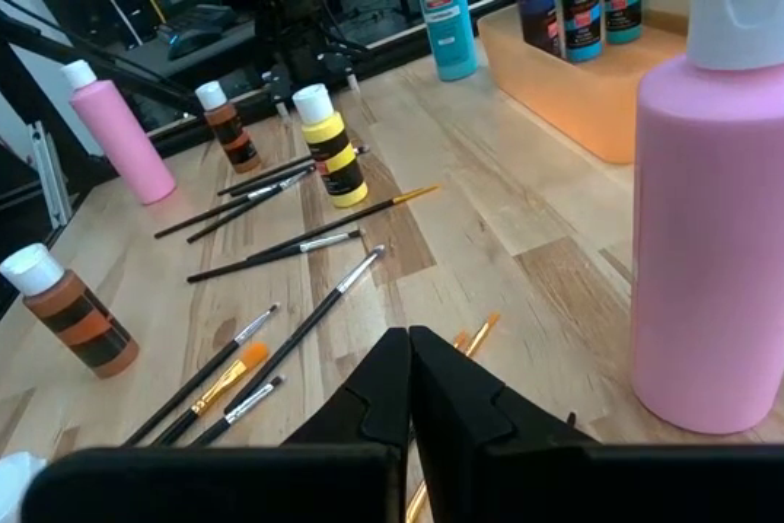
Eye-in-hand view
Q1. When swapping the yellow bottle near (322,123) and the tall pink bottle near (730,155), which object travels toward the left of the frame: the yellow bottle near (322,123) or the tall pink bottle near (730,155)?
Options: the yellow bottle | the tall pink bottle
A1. the tall pink bottle

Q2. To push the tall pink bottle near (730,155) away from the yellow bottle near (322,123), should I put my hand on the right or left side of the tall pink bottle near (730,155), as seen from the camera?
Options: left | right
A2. left

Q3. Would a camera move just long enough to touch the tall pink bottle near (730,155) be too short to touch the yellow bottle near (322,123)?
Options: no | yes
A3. yes

